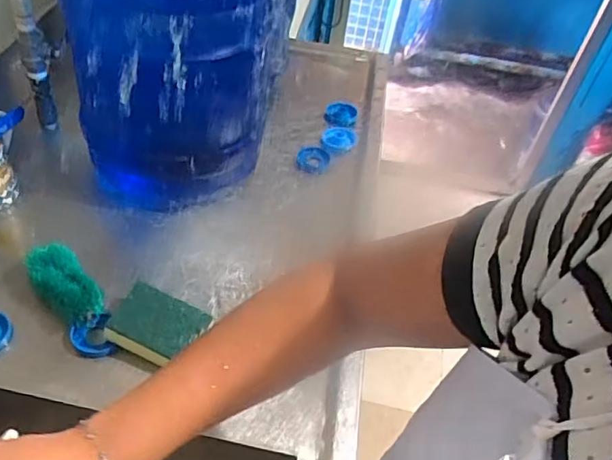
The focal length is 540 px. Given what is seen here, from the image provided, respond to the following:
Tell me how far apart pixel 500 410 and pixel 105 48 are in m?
0.55

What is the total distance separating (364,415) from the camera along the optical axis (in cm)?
80.3

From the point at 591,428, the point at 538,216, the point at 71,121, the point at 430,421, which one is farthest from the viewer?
the point at 71,121

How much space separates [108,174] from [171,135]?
12.9 cm

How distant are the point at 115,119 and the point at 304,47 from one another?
400mm

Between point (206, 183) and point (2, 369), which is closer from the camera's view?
point (2, 369)

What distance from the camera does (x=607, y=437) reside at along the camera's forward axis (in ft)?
0.71

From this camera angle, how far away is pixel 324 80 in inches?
39.94

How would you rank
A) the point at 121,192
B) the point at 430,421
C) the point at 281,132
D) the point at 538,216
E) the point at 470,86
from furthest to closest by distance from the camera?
the point at 470,86 → the point at 281,132 → the point at 121,192 → the point at 430,421 → the point at 538,216

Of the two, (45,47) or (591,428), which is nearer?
(591,428)

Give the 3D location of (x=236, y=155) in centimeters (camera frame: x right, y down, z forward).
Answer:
(-9.6, -10.0, 74.8)

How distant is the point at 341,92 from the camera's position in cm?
109.3

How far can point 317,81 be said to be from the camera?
1004mm

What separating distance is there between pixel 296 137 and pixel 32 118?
424 millimetres

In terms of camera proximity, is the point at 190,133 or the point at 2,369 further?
the point at 190,133

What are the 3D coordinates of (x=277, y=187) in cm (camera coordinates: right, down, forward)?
(-4.5, -6.3, 83.4)

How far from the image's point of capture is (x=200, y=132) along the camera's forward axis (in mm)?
682

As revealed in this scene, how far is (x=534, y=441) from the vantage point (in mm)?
235

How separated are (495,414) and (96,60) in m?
0.54

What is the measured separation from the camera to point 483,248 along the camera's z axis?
0.31 metres

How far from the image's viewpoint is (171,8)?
1.892 feet

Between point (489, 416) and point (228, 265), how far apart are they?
18.98 inches

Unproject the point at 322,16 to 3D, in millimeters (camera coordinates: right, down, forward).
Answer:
(49, -711, 1918)
